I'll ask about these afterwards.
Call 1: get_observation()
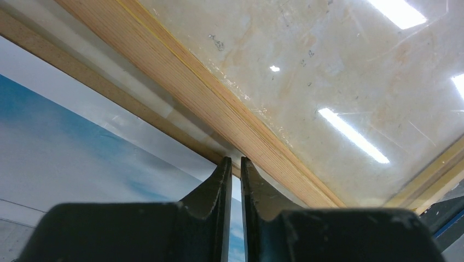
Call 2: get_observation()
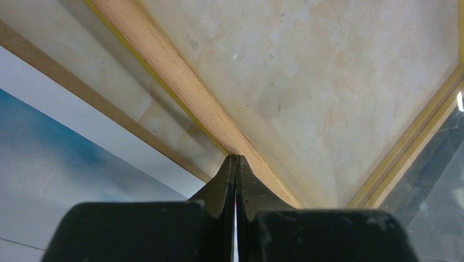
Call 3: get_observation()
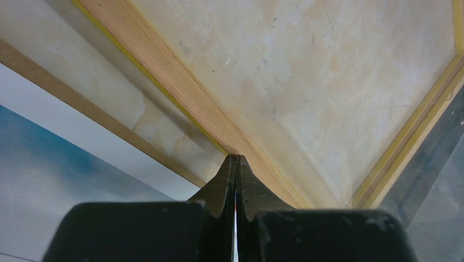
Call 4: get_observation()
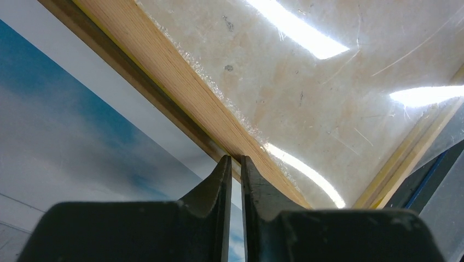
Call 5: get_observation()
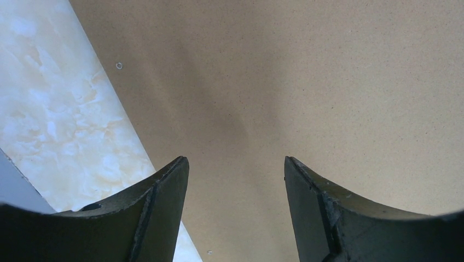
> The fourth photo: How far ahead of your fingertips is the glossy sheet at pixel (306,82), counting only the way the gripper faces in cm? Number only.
7
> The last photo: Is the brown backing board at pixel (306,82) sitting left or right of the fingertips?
right
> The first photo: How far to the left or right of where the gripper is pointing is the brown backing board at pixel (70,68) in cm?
left 7
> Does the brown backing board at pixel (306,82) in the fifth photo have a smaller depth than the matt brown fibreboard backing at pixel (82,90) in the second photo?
no
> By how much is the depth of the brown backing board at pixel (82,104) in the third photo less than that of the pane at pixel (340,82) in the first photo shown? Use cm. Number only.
4
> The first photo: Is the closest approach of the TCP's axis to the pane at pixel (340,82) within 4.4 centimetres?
no
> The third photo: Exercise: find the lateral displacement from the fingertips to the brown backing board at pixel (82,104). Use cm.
left 8
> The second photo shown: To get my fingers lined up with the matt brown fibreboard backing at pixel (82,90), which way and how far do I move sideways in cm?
left 8
